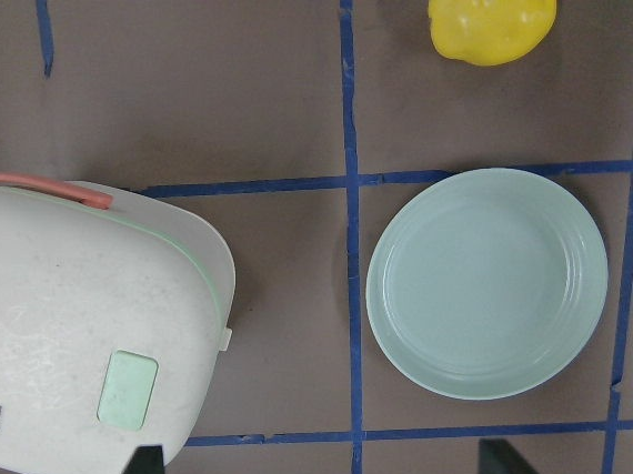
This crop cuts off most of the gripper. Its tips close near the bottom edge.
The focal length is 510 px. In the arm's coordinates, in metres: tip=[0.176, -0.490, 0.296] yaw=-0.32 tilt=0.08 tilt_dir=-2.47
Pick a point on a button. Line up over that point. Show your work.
Button: pixel (130, 376)
Spot straight below the gripper: (309, 277)
Offset right in the picture ~ -0.099 m
Offset up in the picture ~ -0.019 m
Picture right, in the arm's axes = (cos(yaw), sin(yaw)) = (cos(-0.32), sin(-0.32)) = (0.949, -0.315)
Picture up, in the arm's axes = (-sin(yaw), cos(yaw)) = (0.315, 0.949)
Move = offset right * picture right + offset up * picture up = -0.099 * (0.949, -0.315) + (-0.019) * (0.315, 0.949) = (-0.100, 0.013) m
Goal = tip + move = (0.176, -0.490) + (-0.100, 0.013) = (0.076, -0.477) m
Distance to move = sqrt((-0.100)**2 + 0.013**2) = 0.101 m
Lined up already (within 0.02 m)? 0.101 >= 0.02, so no
